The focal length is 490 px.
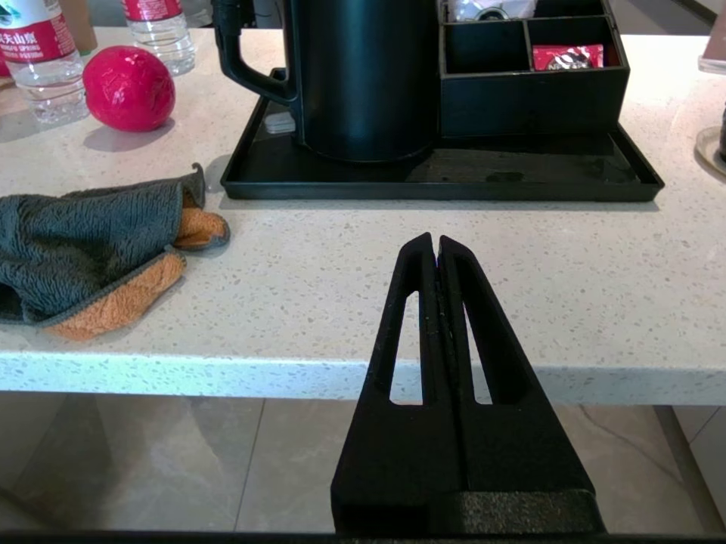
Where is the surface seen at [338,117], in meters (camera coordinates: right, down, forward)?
(-0.020, -0.130, 0.419)

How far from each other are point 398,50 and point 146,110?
24.7cm

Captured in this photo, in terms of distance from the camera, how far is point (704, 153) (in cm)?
44.7

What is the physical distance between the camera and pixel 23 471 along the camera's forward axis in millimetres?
1181

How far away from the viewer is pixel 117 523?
1.08m

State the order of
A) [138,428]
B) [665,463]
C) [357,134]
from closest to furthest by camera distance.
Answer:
[357,134] → [665,463] → [138,428]

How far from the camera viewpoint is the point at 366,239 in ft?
1.23

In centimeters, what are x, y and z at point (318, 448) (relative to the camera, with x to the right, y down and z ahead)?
(-10.5, 42.4, 117.9)

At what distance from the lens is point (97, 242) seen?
0.34 metres

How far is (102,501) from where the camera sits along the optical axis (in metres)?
1.12

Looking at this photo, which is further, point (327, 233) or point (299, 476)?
point (299, 476)

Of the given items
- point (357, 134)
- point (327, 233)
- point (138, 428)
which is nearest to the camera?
point (327, 233)

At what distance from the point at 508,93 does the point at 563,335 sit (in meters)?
0.24

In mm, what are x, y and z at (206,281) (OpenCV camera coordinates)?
(-108, 7, 348)

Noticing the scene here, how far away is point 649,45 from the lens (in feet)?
2.15

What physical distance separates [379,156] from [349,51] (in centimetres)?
9.1

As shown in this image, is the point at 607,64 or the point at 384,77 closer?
the point at 384,77

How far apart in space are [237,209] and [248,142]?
0.309 feet

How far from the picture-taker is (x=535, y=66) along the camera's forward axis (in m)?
0.48

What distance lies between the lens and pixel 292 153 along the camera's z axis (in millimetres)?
464

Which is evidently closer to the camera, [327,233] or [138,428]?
[327,233]

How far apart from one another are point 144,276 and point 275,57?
0.45m
